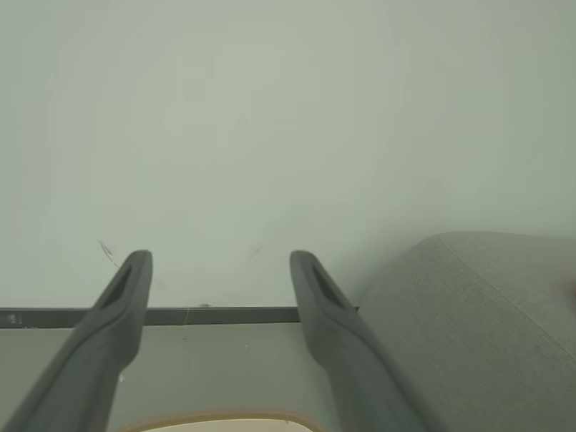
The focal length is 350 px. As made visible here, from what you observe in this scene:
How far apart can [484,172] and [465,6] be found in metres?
0.30

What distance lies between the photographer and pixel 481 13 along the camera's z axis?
499mm

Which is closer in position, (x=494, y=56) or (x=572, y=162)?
(x=494, y=56)

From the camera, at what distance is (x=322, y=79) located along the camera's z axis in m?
0.47

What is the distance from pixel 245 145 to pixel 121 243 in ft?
0.80

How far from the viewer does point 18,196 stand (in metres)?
0.41

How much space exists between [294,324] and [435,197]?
369 mm

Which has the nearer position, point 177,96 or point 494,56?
point 177,96

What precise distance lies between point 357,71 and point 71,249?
1.582 feet

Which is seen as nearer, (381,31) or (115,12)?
(115,12)

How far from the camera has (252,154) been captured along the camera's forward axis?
503 millimetres

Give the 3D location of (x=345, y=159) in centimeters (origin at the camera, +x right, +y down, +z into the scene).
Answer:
(8.8, -8.7, 56.3)

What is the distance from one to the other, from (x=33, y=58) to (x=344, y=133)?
0.41 m

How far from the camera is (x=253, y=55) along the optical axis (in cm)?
42.4

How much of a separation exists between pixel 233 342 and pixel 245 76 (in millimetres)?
477

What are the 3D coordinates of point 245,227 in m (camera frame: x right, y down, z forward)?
(-0.069, 0.019, 0.577)

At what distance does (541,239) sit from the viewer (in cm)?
61.6

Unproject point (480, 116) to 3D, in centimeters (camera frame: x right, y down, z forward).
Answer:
(30.0, -15.8, 60.2)

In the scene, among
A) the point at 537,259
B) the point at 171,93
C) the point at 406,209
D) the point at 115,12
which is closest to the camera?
the point at 115,12

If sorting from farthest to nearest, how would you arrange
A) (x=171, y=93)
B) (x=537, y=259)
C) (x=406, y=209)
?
(x=406, y=209), (x=537, y=259), (x=171, y=93)

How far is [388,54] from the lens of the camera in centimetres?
48.6

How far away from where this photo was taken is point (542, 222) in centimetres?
83.6

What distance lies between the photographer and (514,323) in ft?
1.50
